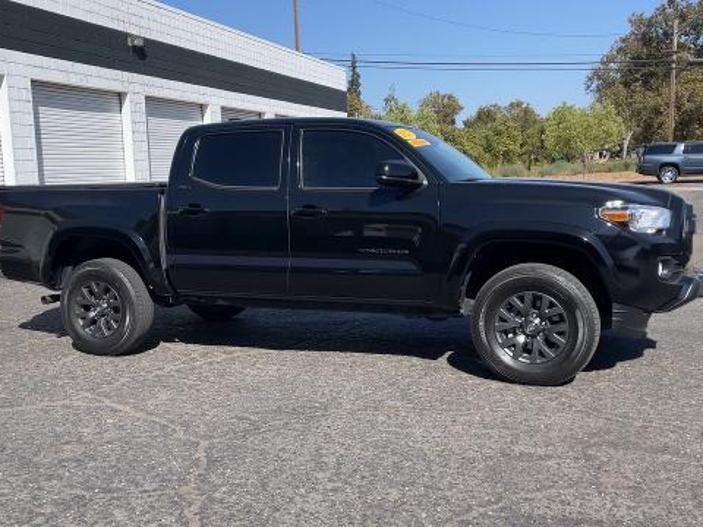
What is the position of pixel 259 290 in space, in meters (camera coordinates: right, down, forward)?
(-0.70, 0.21, 6.10)

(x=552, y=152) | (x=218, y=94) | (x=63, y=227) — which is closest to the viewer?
(x=63, y=227)

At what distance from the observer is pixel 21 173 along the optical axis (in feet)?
48.5

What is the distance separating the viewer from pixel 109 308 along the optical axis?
6479 millimetres

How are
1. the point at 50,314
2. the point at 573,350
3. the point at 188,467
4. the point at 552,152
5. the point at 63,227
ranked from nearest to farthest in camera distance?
the point at 188,467, the point at 573,350, the point at 63,227, the point at 50,314, the point at 552,152

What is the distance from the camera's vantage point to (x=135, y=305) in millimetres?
6315

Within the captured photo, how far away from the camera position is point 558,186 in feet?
17.7

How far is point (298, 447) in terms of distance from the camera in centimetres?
430

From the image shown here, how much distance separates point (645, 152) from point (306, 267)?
32.4 m

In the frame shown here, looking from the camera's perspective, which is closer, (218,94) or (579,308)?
(579,308)

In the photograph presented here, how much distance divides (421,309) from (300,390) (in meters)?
1.05

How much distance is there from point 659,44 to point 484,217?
64319mm

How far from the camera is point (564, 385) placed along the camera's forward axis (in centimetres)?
540

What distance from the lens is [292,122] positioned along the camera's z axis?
617cm

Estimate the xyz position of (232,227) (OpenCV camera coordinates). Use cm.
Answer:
(-91, -27, 610)

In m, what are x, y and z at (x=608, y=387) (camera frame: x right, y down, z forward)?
(1.70, 0.82, 5.34)

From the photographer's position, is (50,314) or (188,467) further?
(50,314)

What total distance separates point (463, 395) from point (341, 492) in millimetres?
1661

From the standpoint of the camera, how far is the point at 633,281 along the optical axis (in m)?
5.17

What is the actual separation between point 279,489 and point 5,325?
5116 mm

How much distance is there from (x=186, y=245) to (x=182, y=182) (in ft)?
1.66

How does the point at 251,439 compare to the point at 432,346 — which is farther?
the point at 432,346

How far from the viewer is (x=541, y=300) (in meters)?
5.38
